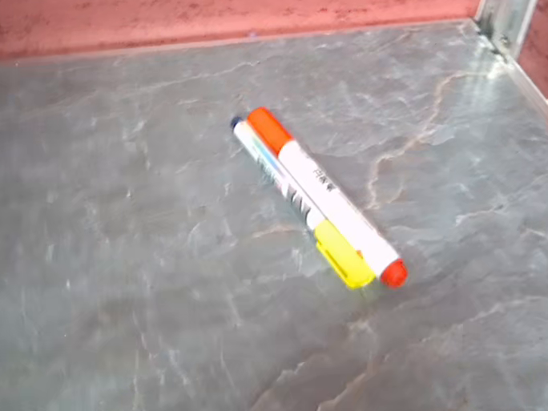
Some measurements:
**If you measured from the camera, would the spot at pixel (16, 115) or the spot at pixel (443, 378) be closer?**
The spot at pixel (443, 378).

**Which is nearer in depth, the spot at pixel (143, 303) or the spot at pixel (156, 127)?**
The spot at pixel (143, 303).

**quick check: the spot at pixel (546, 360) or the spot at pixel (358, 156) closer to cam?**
The spot at pixel (546, 360).

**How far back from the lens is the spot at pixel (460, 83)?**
Roughly 40.6 cm.

